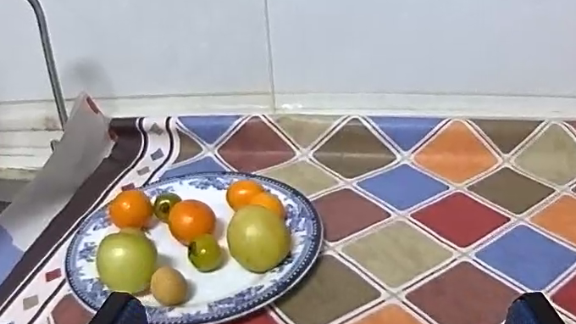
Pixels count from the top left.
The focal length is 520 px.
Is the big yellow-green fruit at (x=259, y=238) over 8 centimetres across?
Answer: No.
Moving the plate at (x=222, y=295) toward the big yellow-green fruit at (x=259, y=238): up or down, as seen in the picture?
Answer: Up.
